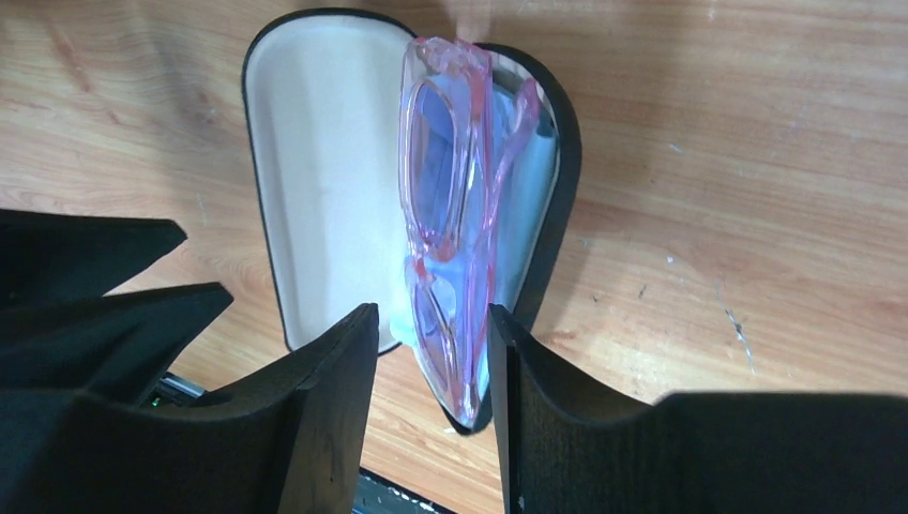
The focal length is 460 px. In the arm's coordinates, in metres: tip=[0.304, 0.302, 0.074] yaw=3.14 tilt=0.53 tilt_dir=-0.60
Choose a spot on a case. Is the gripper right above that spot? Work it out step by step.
Case: pixel (322, 64)
Spot straight below the gripper: (446, 295)
Error right in the image ≈ -0.046 m
Error up in the image ≈ 0.069 m
Image right, in the arm's axes = (cos(yaw), sin(yaw)) = (cos(3.14), sin(3.14)) = (-1.000, 0.002)
Image up, in the arm's axes = (-sin(yaw), cos(yaw)) = (-0.002, -1.000)
Move = error right * image right + error up * image up = -0.046 * (-1.000, 0.002) + 0.069 * (-0.002, -1.000) = (0.046, -0.069) m
Goal = tip + move = (0.304, 0.302) + (0.046, -0.069) = (0.350, 0.233) m
Distance to move = sqrt(0.046^2 + (-0.069)^2) = 0.083 m
Lined up (within 0.02 m)? 0.083 >= 0.02, so no
